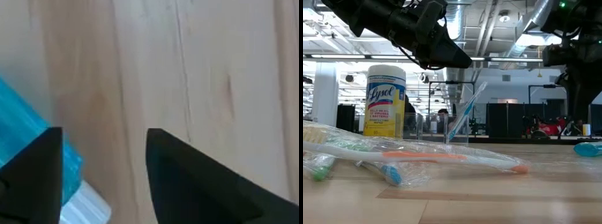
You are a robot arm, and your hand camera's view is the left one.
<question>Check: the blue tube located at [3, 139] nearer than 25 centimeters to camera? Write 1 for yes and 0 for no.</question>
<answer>1</answer>
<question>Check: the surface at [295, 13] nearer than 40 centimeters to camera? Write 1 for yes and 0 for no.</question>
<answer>1</answer>
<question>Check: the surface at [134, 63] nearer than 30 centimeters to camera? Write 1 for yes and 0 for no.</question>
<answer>1</answer>
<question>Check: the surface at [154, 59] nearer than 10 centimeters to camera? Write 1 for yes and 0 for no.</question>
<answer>0</answer>
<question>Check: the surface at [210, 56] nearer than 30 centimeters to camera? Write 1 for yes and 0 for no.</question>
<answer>1</answer>
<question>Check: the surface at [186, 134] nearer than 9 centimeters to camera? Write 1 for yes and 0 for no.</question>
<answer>0</answer>
